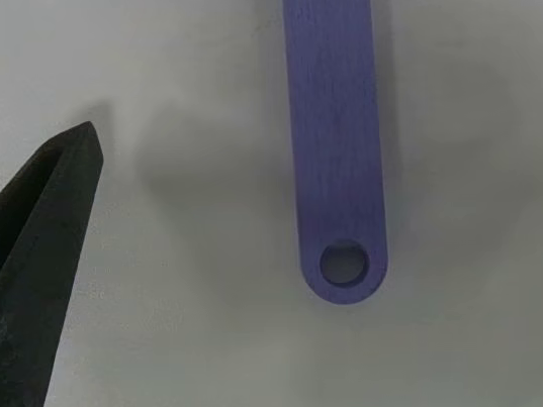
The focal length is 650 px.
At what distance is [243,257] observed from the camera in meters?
0.139

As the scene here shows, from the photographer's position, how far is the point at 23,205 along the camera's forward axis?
10.0 cm

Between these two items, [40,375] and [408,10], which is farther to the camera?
[408,10]

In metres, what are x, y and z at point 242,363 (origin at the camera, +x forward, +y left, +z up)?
(0.140, 0.006, -0.034)

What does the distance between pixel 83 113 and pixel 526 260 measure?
10.0cm

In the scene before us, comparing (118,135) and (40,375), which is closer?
(40,375)

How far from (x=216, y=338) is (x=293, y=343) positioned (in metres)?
0.016

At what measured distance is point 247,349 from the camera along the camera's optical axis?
14.0 cm

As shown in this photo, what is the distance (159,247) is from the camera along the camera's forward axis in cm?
13.9

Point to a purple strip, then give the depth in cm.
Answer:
(331, 87), 13.1 cm

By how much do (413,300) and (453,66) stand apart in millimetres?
51

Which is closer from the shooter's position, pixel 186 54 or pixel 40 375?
pixel 40 375

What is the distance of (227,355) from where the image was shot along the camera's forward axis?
5.50 inches

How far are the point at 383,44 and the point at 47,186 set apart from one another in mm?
75

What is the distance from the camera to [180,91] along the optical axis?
138 mm

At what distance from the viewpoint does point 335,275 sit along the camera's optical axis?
0.138 meters

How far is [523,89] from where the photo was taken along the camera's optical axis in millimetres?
137

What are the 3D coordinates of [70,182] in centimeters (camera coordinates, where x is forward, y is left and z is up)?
(10.8, 3.3, 0.4)
